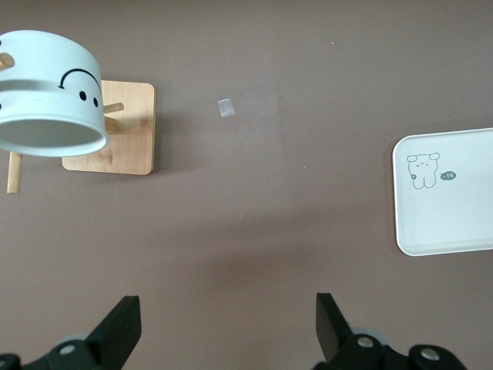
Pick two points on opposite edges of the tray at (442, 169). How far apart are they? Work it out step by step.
Real size: about 21.9 cm
Edge pixels: (442, 133), (447, 252)
Size in the image = sqrt((447 - 442)^2 + (252 - 133)^2) = 119 px
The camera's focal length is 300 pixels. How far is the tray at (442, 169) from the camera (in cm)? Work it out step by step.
Depth = focal length * real size / size in the image = 300 * 21.9 / 119 = 55.2 cm
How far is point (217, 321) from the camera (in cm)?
56.4
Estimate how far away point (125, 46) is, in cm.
51.9
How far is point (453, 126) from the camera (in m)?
0.53
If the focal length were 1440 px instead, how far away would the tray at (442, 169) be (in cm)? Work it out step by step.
Depth = focal length * real size / size in the image = 1440 * 21.9 / 119 = 265.0 cm
